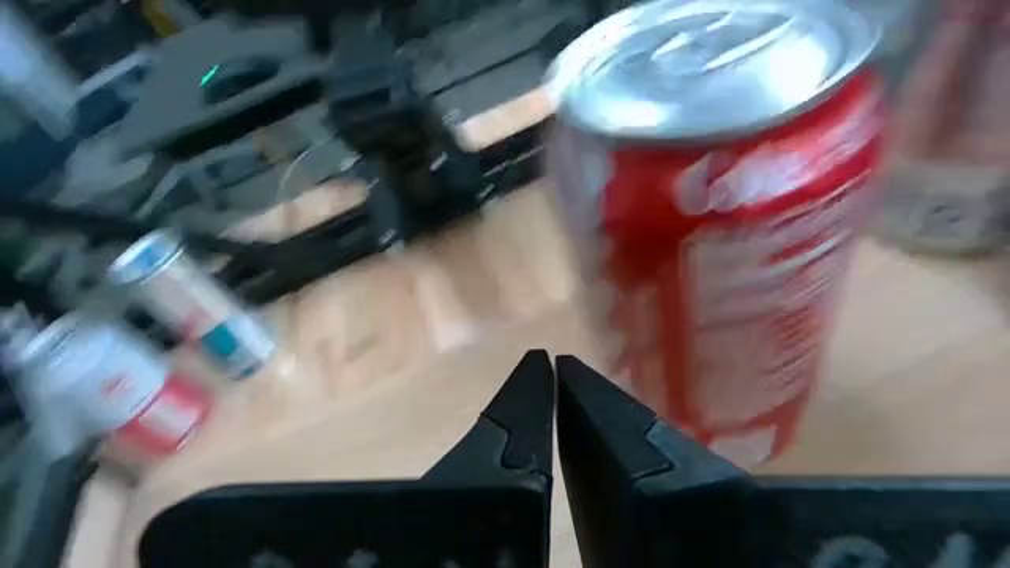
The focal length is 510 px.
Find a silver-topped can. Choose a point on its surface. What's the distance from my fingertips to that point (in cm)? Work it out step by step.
Where the fingertips would meet: at (564, 370), depth ≈ 10.9 cm
Silver-topped can: at (187, 300), depth ≈ 39.5 cm
Forward = object depth - fingertip depth = 39.5 - 10.9 = 28.6 cm
Right of the fingertips ≈ -26.6 cm
Down from the fingertips ≈ -0.5 cm
Straight-line distance = sqrt(forward^2 + right^2 + down^2) = sqrt(28.6^2 + (-26.6)^2 + (-0.5)^2) = 39.1 cm
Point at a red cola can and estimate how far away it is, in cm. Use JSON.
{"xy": [714, 139], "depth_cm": 8.1}
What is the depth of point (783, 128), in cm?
8.0
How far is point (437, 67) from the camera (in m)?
2.848
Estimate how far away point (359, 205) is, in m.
0.562
